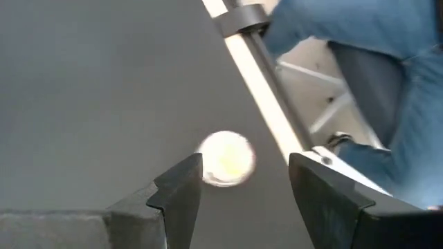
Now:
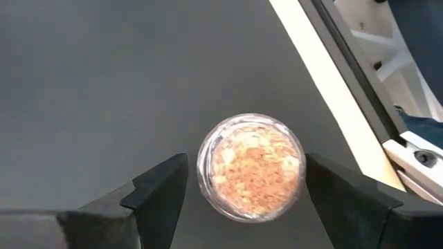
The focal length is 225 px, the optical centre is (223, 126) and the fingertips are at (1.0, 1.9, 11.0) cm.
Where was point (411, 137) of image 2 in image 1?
[320, 149]
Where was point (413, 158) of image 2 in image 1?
[320, 161]
